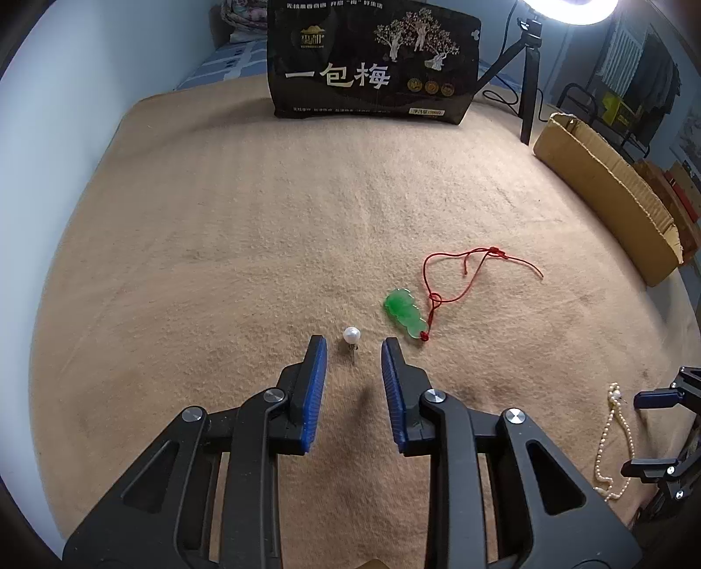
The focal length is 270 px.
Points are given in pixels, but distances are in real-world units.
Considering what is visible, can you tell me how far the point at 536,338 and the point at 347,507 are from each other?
0.153 metres

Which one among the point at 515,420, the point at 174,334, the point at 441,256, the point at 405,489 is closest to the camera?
the point at 515,420

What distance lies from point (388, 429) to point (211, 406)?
91 millimetres

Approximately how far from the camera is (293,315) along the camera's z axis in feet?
0.473

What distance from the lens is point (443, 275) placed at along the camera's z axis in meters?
0.165

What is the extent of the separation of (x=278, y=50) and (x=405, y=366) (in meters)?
0.293

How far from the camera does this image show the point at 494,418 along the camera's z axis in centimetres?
7.0

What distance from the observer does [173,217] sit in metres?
0.172

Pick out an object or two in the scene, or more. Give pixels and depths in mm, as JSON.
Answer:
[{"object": "pearl stud earring", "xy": [352, 336], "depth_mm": 135}, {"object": "tan blanket", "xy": [246, 245], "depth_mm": 165}]

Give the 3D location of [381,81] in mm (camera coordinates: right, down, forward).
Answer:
(32, -211, 235)

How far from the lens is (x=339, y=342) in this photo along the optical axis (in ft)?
0.454

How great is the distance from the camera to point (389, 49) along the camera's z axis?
20.8 cm

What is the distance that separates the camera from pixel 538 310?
157 mm

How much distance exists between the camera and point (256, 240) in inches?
6.59

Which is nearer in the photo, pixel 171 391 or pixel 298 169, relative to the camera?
pixel 171 391

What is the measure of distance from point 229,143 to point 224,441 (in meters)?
0.257

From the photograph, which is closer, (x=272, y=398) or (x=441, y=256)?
(x=272, y=398)

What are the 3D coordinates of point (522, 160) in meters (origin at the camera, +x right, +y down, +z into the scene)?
(0.206, -0.140, 0.258)
